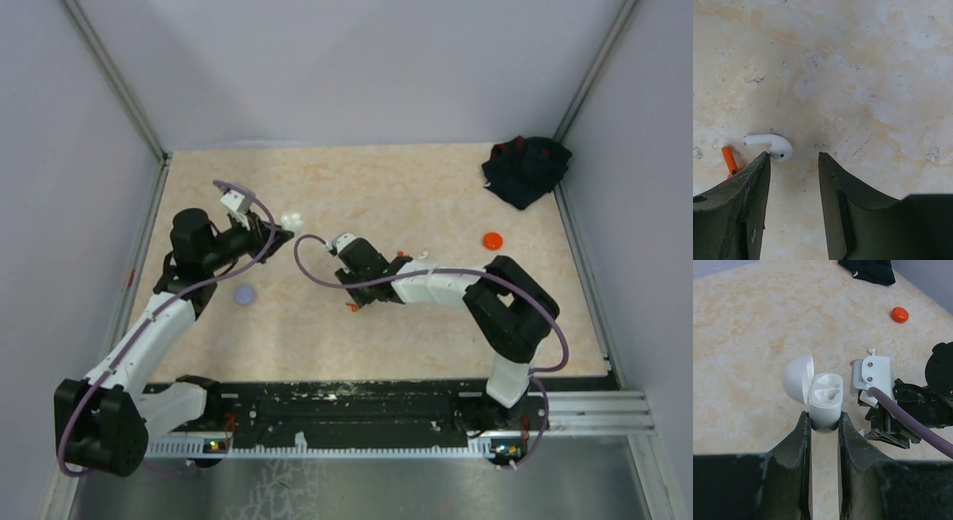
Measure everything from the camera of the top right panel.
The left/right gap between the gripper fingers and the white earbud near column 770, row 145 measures 17 mm left.
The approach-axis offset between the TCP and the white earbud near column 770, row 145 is 8 mm.
